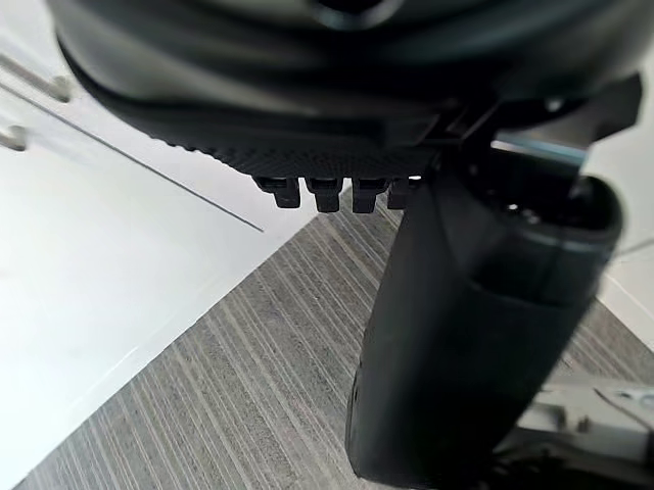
Need depth of the floor at pixel (254,389) from the camera. Tell me briefly.
673mm, roughly.
How far away does the white cabinet at pixel (81,246) sit from the point where this was shot? Tell me briefly.
About 401mm from the camera.
Depth reading at point (31,260)? Answer in a sentence.
That's 374mm.
Tell me the distance between point (37,310) and the floor at pixel (254,389). Tell me briefly.
Just about 404mm.
